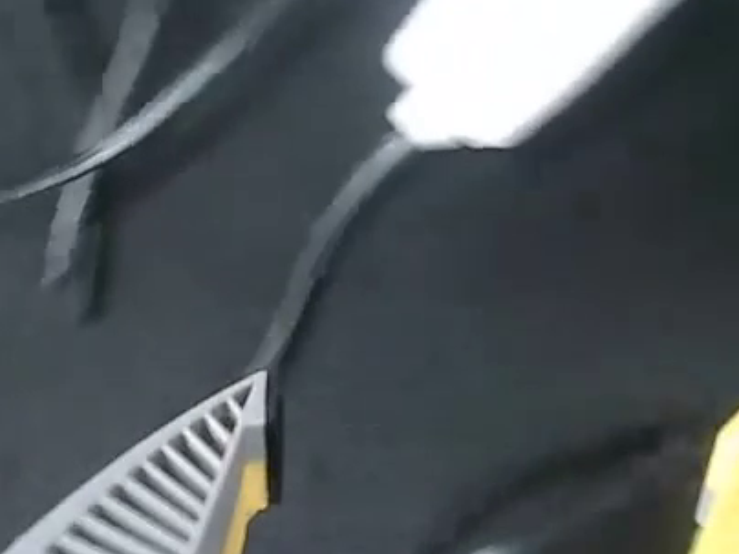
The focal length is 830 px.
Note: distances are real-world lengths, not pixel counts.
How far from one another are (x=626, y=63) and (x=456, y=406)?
8.2cm

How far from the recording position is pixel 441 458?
0.191m

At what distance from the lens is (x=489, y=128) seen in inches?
6.51

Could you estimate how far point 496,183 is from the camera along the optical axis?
0.599 ft

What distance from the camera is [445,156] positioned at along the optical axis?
0.603ft

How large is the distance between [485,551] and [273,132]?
0.106 metres

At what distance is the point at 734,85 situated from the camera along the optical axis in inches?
6.82

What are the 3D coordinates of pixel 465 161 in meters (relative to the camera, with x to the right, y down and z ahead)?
(0.021, -0.025, 0.183)

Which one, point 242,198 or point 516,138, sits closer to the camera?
point 516,138

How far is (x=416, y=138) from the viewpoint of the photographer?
0.601 feet

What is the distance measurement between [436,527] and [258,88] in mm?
108

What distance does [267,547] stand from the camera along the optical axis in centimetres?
20.0

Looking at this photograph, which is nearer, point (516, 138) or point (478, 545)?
point (516, 138)

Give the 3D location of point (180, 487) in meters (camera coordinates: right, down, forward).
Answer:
(-0.023, 0.026, 0.101)

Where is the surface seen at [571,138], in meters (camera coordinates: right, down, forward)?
(0.043, -0.029, 0.179)

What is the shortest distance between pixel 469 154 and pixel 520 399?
55 mm

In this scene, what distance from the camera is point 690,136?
0.175m

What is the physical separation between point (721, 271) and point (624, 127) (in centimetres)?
3.6

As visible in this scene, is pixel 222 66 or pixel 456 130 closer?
pixel 456 130

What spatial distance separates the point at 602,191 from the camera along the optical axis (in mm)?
179
